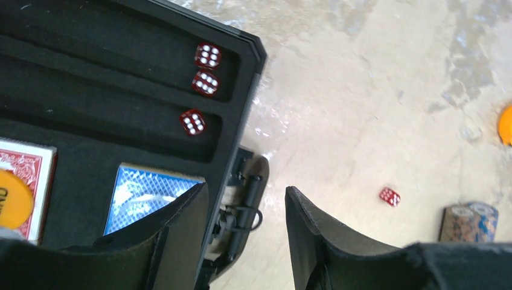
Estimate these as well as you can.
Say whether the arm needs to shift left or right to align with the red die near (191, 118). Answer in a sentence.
The side of the gripper that the red die near (191, 118) is on is the left.
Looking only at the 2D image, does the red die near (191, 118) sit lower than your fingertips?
No.
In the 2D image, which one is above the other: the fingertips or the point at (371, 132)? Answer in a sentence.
The point at (371, 132) appears above the fingertips in the 2D image.
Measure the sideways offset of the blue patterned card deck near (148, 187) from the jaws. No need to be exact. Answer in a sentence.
To line the gripper up with the blue patterned card deck near (148, 187), it needs to move 77 millimeters to the left.
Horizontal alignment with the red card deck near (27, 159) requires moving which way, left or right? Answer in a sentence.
Aligning the TCP with the red card deck near (27, 159) requires a shift to the left.
